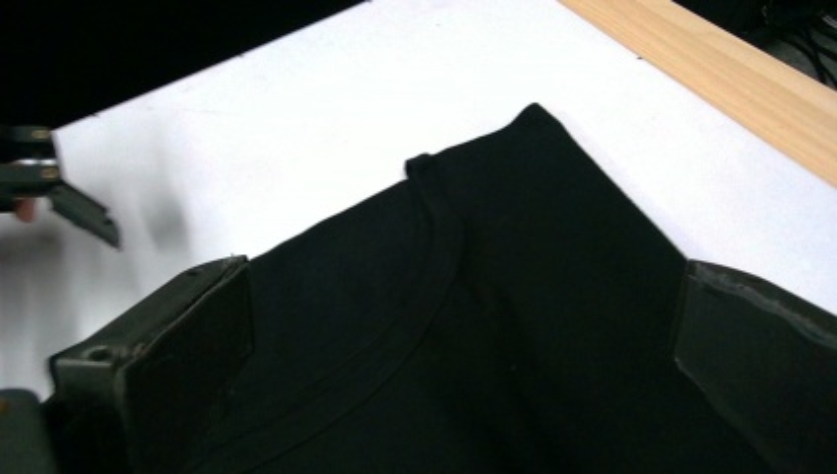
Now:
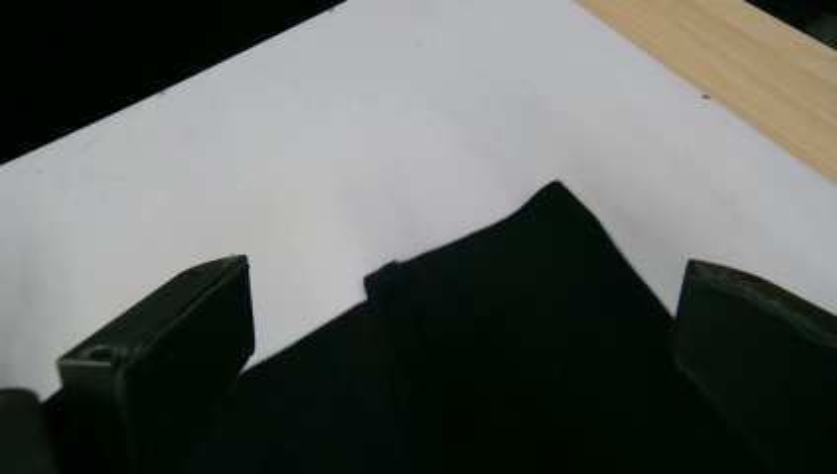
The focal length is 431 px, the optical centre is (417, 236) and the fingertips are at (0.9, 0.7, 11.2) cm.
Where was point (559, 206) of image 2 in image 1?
[538, 119]
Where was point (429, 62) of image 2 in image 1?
[445, 36]
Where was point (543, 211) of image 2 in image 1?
[526, 122]
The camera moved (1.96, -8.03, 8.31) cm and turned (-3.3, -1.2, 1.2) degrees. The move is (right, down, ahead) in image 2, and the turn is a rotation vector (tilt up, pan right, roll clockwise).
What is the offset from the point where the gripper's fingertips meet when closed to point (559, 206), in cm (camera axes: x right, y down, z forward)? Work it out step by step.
Same point in image 1: (538, 119)
Lens distortion: small
With the camera's turn undone = (538, 119) rotated by (3.3, 1.2, -1.2) degrees = (547, 88)
Disparity in y = 88 − 206 = -118 px
Pixels from centre = 88 − 236 = -148 px
Depth = (focal length × move down − pixels from centre × move ahead) ÷ disparity = (431 × (-8.03) − (-148) × 8.31) ÷ (-118) = (-3460.93 − (-1229.88)) ÷ (-118) = -2231.05 ÷ (-118) = 18.9 cm
Right of the camera = (x − centre x) × depth ÷ focal length = (559 − 417) × 18.9 ÷ 431 = 6.2 cm
Down from the camera = (y − centre y) × depth ÷ focal length = (206 − 236) × 18.9 ÷ 431 = -1.3 cm
Offset = (right, down, depth) − fingertips = (6.2, -1.3, 18.9) − (0.9, 0.7, 11.2) = (5.3, -2.0, 7.7) cm
If I closed now, would that point be between the fingertips? no
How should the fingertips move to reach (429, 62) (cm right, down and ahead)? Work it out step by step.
Same point in image 1: (445, 36)
Lens distortion: small
With the camera's turn undone = (445, 36) rotated by (3.3, 1.2, -1.2) degrees = (450, 4)
Disparity in y = 4 − 62 = -58 px
Pixels from centre = 4 − 236 = -232 px
Depth = (focal length × move down − pixels from centre × move ahead) ÷ disparity = (431 × (-8.03) − (-232) × 8.31) ÷ (-58) = (-3460.93 − (-1927.92)) ÷ (-58) = -1533.01 ÷ (-58) = 26.4 cm
Right of the camera = (x − centre x) × depth ÷ focal length = (429 − 417) × 26.4 ÷ 431 = 0.7 cm
Down from the camera = (y − centre y) × depth ÷ focal length = (62 − 236) × 26.4 ÷ 431 = -10.7 cm
Offset = (right, down, depth) − fingertips = (0.7, -10.7, 26.4) − (0.9, 0.7, 11.2) = (-0.2, -11.4, 15.2) cm
If I closed now, would that point be between the fingertips? no
